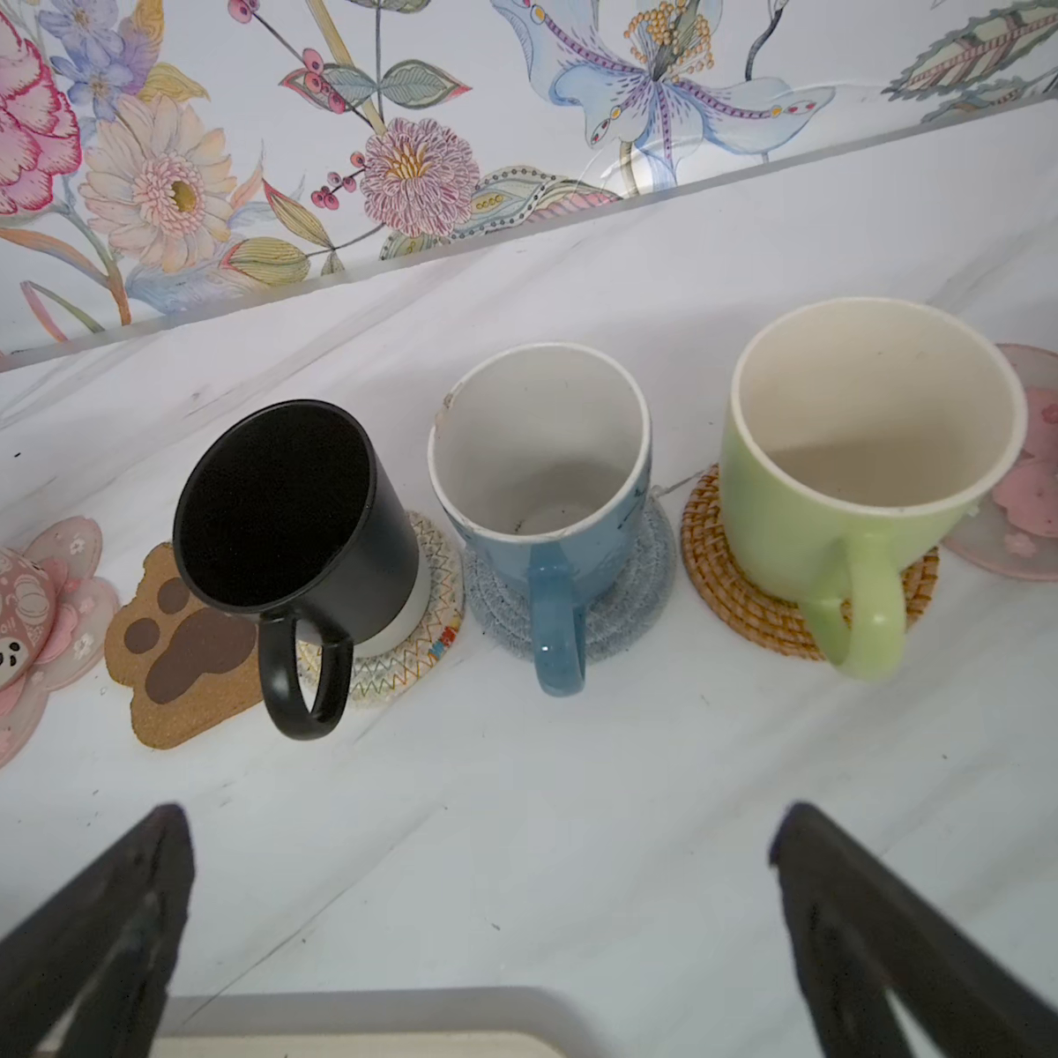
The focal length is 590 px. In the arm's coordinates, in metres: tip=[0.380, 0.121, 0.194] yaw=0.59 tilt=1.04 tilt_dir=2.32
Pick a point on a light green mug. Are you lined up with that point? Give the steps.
Light green mug: at (878, 409)
Spot straight below the gripper: (582, 868)
Gap right in the image: about 0.137 m
Gap up in the image: about 0.143 m
Image right, in the arm's axes = (cos(yaw), sin(yaw)) = (cos(0.59), sin(0.59)) = (0.831, 0.556)
Image up, in the arm's axes = (-sin(yaw), cos(yaw)) = (-0.556, 0.831)
Move = gap right * image right + gap up * image up = 0.137 * (0.831, 0.556) + 0.143 * (-0.556, 0.831) = (0.034, 0.195) m
New position = tip + move = (0.380, 0.121) + (0.034, 0.195) = (0.414, 0.316) m
Length of the move = sqrt(0.034^2 + 0.195^2) = 0.198 m
Lined up (within 0.02 m)? 0.198 >= 0.02, so no
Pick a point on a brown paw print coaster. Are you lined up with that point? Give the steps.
Brown paw print coaster: at (178, 651)
Spot straight below the gripper: (582, 868)
Gap right in the image: about -0.216 m
Gap up in the image: about 0.103 m
Image right, in the arm's axes = (cos(yaw), sin(yaw)) = (cos(0.59), sin(0.59)) = (0.831, 0.556)
Image up, in the arm's axes = (-sin(yaw), cos(yaw)) = (-0.556, 0.831)
Move = gap right * image right + gap up * image up = -0.216 * (0.831, 0.556) + 0.103 * (-0.556, 0.831) = (-0.237, -0.035) m
New position = tip + move = (0.380, 0.121) + (-0.237, -0.035) = (0.143, 0.086) m
Length of the move = sqrt((-0.237)^2 + (-0.035)^2) = 0.240 m
Lined up (within 0.02 m)? 0.240 >= 0.02, so no
